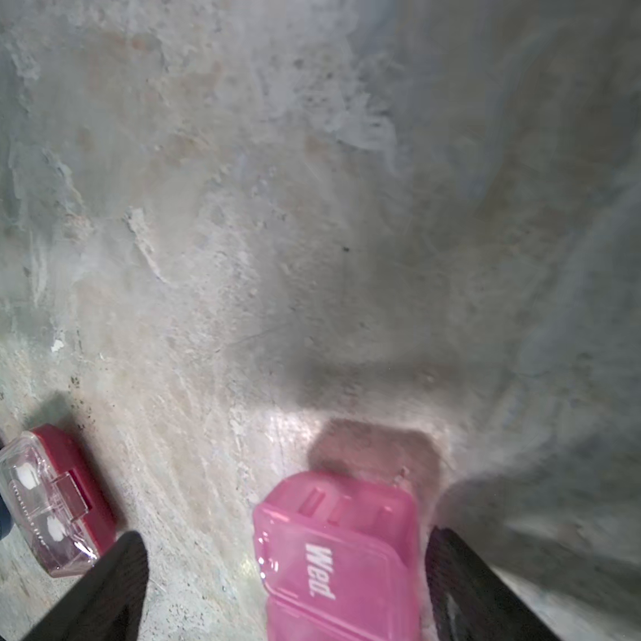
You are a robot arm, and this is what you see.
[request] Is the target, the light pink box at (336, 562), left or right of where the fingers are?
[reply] right
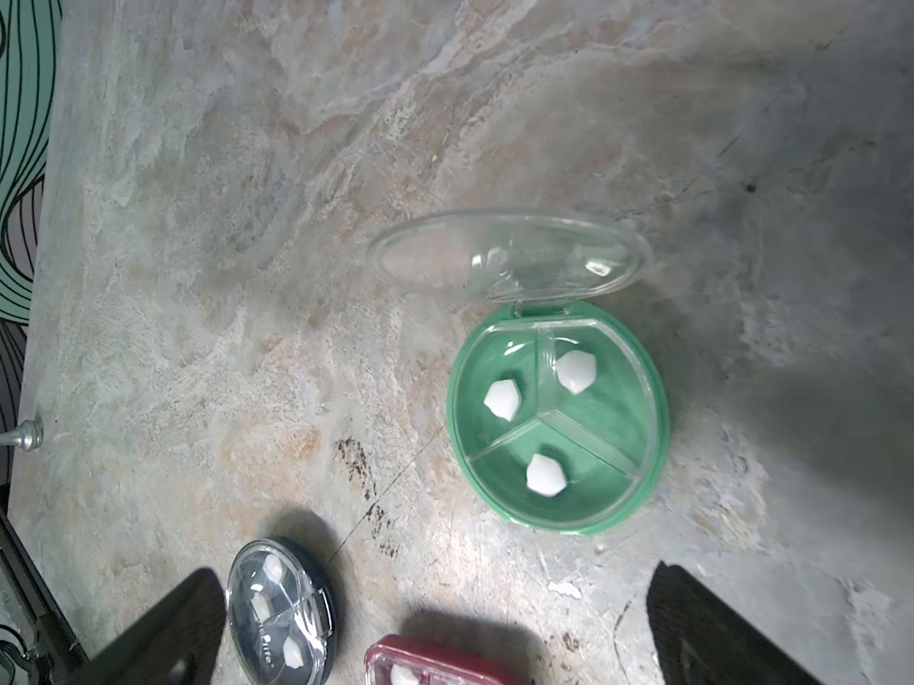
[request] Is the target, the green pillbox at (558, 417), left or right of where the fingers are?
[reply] right
